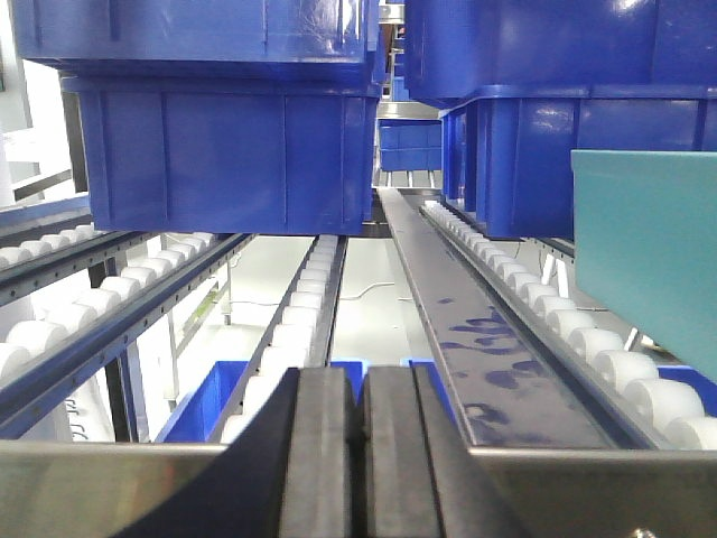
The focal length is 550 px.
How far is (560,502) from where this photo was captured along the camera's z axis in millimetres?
158

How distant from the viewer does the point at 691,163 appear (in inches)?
11.05

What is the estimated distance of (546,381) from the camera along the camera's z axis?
9.52 inches

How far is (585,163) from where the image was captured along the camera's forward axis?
411 mm

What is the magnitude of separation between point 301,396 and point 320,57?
1.470 feet

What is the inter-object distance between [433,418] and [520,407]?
0.469 feet

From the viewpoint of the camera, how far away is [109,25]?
0.51 metres

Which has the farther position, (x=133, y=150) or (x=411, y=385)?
(x=133, y=150)

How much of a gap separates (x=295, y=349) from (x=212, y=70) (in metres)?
0.33

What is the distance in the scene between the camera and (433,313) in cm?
35.2

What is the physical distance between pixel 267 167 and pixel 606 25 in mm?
434

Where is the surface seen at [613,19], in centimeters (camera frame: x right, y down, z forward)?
(31.6, -26.7, 65.7)

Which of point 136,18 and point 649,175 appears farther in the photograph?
point 136,18

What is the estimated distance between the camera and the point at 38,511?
160 mm

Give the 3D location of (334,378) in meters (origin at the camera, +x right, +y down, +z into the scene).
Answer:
(-0.002, 0.025, 0.105)

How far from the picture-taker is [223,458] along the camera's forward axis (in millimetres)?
79

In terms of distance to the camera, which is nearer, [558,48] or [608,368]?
[608,368]
